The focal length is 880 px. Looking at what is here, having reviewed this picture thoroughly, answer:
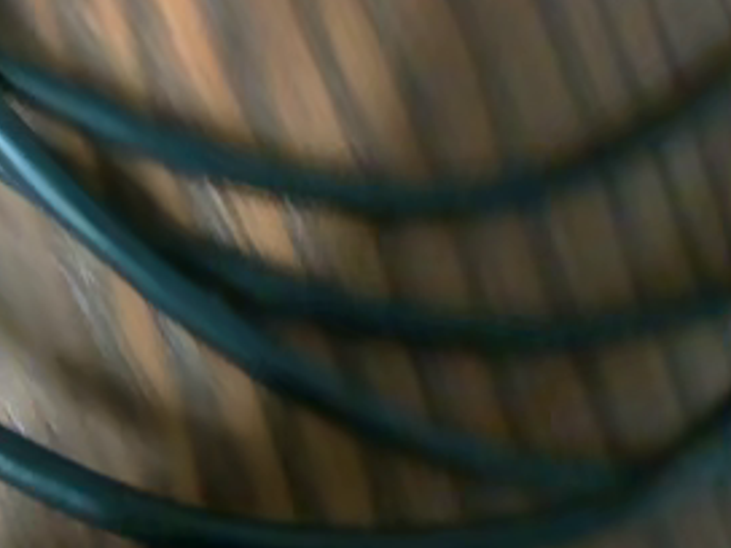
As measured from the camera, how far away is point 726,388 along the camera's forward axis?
0.125m

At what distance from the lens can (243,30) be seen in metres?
0.101

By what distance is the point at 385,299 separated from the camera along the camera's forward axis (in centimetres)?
10.7

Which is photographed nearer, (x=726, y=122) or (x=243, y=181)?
(x=243, y=181)

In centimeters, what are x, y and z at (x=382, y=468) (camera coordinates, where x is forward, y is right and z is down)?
(10.8, 0.2, 2.4)

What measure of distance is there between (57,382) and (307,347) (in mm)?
29

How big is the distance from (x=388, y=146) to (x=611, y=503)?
52 millimetres

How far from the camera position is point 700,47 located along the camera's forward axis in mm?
124

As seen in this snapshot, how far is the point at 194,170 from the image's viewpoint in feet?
0.317

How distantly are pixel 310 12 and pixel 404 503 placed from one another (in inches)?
2.37

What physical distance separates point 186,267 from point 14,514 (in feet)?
0.110

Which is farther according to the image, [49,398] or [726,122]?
[726,122]

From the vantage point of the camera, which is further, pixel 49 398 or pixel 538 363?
pixel 538 363

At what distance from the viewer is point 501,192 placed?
0.360ft

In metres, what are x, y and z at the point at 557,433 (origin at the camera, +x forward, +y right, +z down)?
(0.117, 0.024, 0.020)

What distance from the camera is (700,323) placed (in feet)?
0.401

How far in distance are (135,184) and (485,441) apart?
5.3 centimetres

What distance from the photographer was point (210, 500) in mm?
100

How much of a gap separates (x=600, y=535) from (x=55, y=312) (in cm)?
7.5

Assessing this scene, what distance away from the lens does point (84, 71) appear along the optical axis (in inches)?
3.70

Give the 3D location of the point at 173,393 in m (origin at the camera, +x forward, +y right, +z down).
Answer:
(0.098, -0.022, 0.014)
